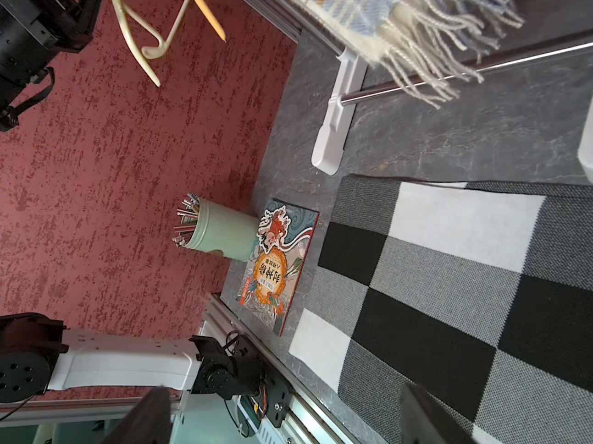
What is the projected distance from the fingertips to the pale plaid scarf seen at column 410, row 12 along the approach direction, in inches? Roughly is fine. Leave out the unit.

10

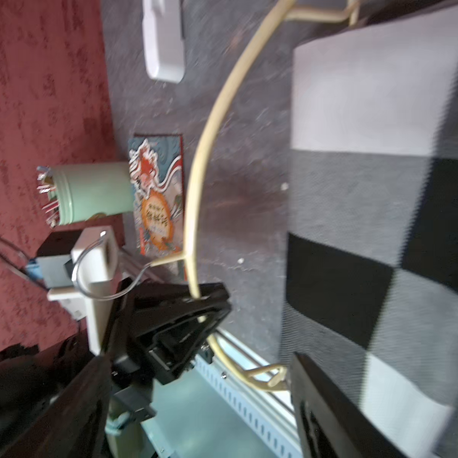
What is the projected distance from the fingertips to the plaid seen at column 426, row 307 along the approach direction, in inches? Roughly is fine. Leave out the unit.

3

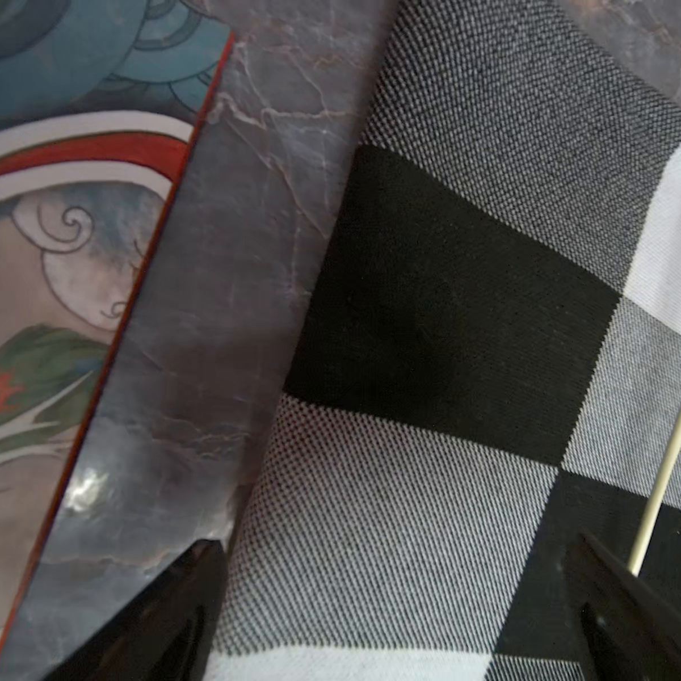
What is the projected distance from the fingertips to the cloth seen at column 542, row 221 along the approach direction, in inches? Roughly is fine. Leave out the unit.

3

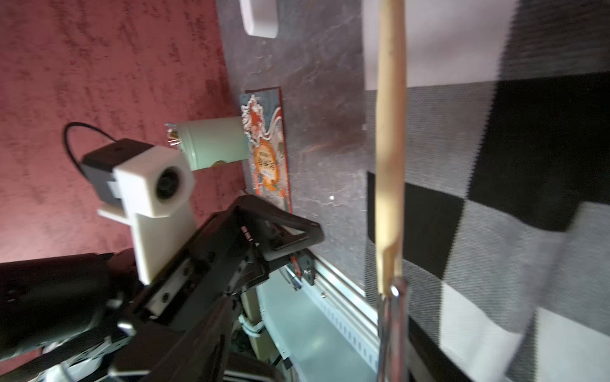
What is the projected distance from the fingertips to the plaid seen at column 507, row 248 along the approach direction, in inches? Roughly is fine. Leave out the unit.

2

